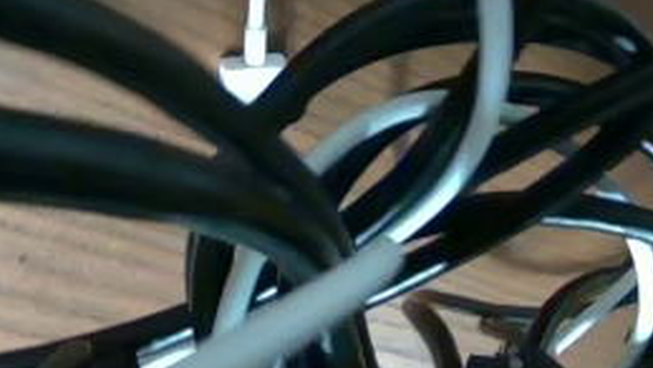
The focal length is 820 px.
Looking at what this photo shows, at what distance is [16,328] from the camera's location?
18.4cm

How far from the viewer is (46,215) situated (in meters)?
0.169

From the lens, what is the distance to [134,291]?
194mm

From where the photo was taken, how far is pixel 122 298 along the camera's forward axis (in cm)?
19.3

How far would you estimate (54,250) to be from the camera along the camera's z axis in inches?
6.91
